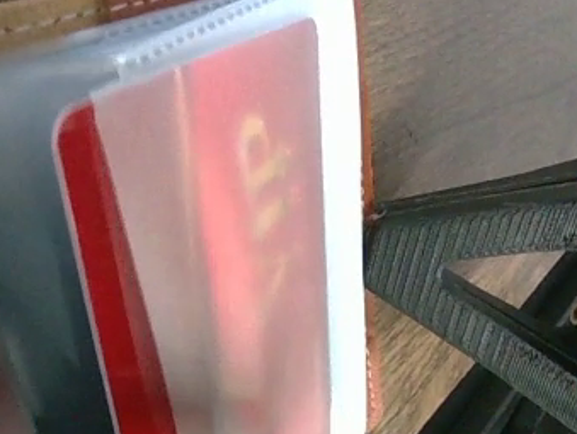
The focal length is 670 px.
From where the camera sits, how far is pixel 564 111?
256 millimetres

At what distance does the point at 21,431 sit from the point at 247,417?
0.035m

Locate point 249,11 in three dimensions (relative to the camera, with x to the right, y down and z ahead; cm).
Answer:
(-0.5, -2.7, 9.0)

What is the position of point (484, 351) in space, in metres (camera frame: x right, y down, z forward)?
(0.039, 0.027, 0.134)

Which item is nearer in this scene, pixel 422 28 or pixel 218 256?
pixel 218 256

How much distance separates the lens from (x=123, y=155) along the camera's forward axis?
0.236ft

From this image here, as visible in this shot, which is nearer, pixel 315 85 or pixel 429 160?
pixel 315 85

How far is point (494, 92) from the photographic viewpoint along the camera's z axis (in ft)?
0.636

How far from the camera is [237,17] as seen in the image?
0.088m

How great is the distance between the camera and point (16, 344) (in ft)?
0.243

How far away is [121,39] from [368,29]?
0.070m

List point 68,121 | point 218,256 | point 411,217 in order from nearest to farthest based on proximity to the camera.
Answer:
point 68,121, point 218,256, point 411,217

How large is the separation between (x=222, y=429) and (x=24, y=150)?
0.156 feet

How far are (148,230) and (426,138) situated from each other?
0.102 meters

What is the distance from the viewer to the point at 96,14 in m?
0.079

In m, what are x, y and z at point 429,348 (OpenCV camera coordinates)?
(0.040, 0.037, 0.188)

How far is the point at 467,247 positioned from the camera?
12.9cm

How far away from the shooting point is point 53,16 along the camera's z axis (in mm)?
75

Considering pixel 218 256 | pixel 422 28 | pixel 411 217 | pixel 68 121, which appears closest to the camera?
pixel 68 121

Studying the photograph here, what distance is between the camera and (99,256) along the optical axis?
0.232 feet

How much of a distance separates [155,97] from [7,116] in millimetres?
16

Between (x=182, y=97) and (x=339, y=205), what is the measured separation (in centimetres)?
4.4

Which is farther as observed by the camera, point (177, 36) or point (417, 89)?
point (417, 89)
